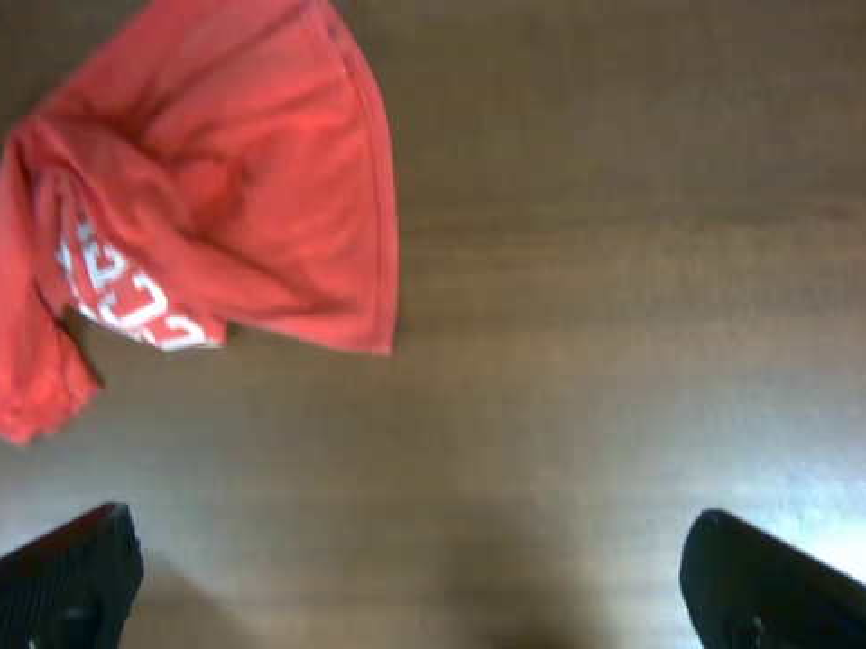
**The whole T-shirt at (181, 210) — how far ahead of the fingertips along the approach axis? Roughly is fine. Write numbers in words.**
three hundred fifty-two millimetres

**What lateral offset do the fingertips have to make up to be aligned with the whole T-shirt at (181, 210)? Roughly is fine. Write numbers in words.**
left: one hundred seventy-one millimetres

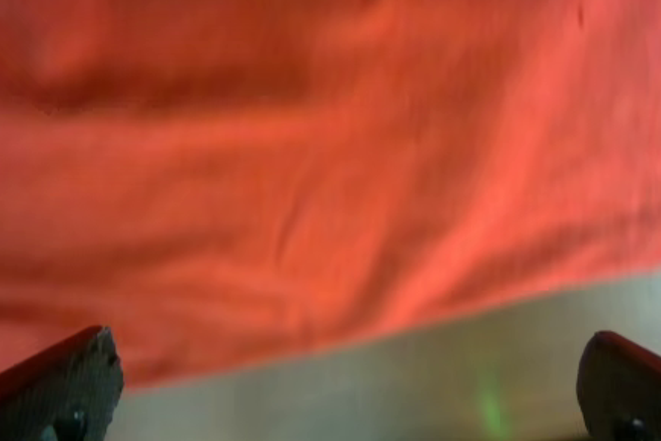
**The whole T-shirt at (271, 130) — how far ahead of the fingertips along the approach axis? Roughly is fine. Write numbers in words.**
seventy-eight millimetres

**What lateral offset do the fingertips have to make up to be aligned with the whole T-shirt? Roughly is fine. Write numbers in words.**
left: twenty-six millimetres

